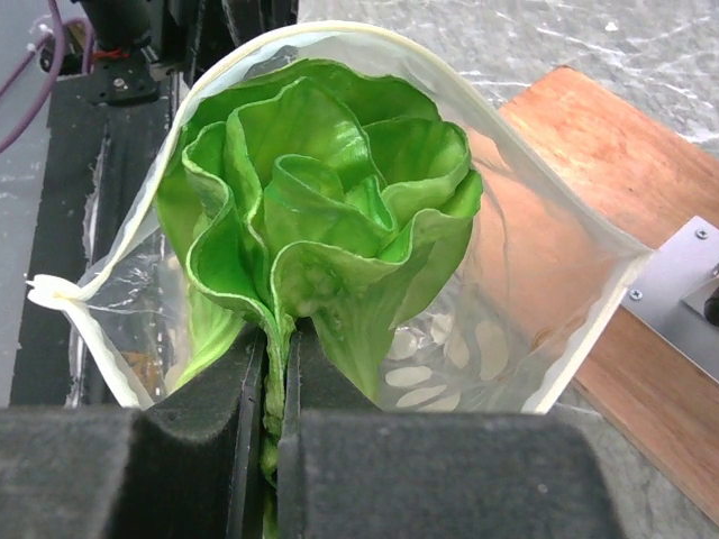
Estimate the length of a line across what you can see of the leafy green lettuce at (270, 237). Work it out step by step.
True size ~ 7.9 cm
Opposite edges: (165, 171), (403, 320)
Size in pixels = sqrt((403 - 165)**2 + (320 - 171)**2) = 281 px
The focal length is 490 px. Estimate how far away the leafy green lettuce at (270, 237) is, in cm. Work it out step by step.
Distance = focal length * true size / size in pixels = 490 * 7.9 / 281 = 13.8 cm
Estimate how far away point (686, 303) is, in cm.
32.9
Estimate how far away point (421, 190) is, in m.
0.12
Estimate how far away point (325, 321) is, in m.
0.12
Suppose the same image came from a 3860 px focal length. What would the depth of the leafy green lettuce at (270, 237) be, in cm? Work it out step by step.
Distance = focal length * true size / size in pixels = 3860 * 7.9 / 281 = 108.5 cm
